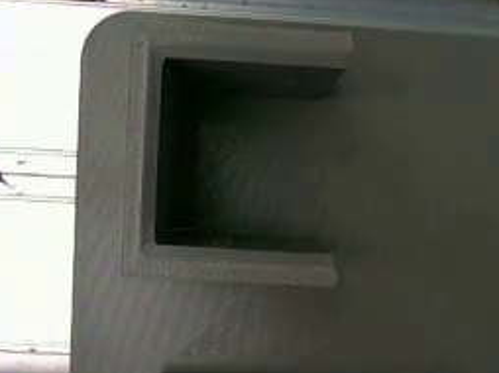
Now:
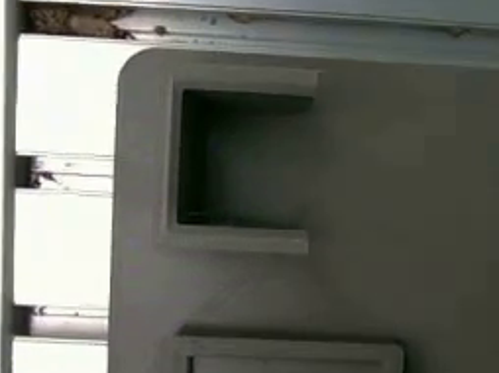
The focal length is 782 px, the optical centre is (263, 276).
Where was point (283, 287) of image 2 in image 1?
[295, 321]
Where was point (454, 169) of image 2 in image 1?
out of view
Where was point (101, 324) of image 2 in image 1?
[63, 366]
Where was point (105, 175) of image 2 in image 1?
[68, 176]
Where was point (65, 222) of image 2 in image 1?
[18, 236]
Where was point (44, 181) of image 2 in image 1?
out of view
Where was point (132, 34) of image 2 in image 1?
out of view
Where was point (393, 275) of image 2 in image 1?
[435, 306]
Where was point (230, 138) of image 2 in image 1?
[228, 129]
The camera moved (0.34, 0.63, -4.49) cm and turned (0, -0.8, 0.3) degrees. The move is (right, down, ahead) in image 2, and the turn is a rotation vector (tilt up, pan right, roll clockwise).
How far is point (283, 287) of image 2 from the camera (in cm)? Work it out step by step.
Same point in image 1: (295, 321)
Lens distortion: small
Without the rotation = (295, 321) rotated by (0, 0.8, -0.3) degrees = (306, 321)
Disparity in y = 321 - 287 = 34 px
Pixels from centre = 321 - 276 = 45 px
Depth = (focal length * move down - pixels from centre * move ahead) / disparity = (782 * 0.63 - 45 * (-4.49)) / 34 = (492.66 - (-202.05)) / 34 = 694.71 / 34 = 20.4 cm
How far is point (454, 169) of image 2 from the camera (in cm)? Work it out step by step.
Same point in image 1: out of view, so can't triangulate
Depth by eye ≈ 20.1 cm
